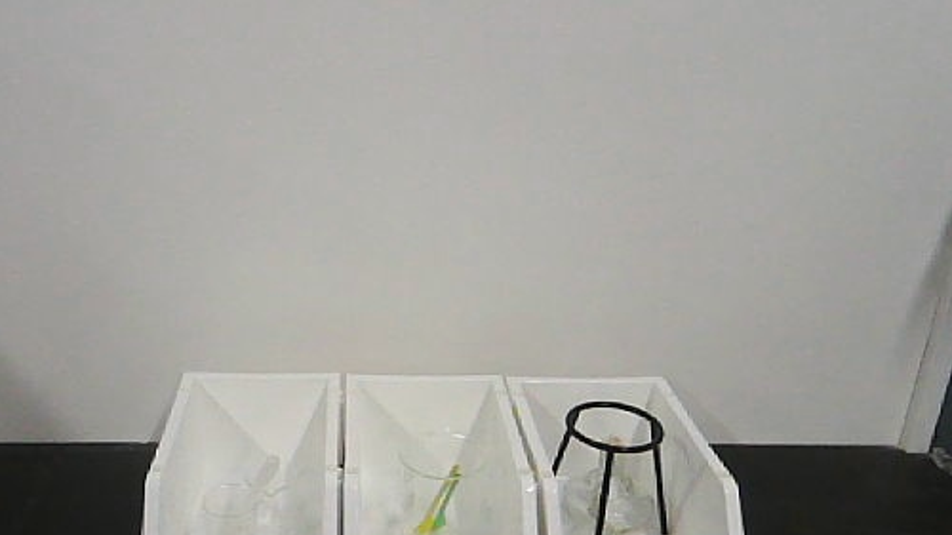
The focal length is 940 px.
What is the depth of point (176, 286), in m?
0.941
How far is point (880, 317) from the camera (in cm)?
95.0
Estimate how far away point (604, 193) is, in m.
0.902
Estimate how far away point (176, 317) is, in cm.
95.3
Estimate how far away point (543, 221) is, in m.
0.910
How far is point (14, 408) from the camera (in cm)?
100.3
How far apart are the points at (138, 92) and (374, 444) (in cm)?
40.5
